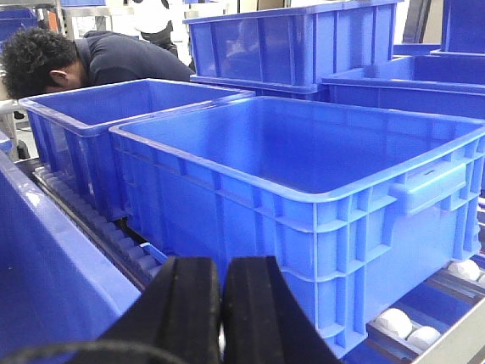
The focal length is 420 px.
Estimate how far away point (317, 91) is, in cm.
85.4
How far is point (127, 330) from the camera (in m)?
0.079
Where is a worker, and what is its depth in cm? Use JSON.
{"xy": [80, 58], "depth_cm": 149.6}
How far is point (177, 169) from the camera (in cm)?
47.3
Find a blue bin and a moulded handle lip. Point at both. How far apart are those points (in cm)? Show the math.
Blue bin: at (309, 198), depth ≈ 32.4 cm
Moulded handle lip: at (427, 186), depth ≈ 38.7 cm
Difference in the image plane ≈ 12.2 cm
Depth difference = 38.7 − 32.4 = 6.3 cm
Straight-line distance = √(difference in the image plane² + depth difference²) = √(12.2² + 6.3²) = 13.7 cm
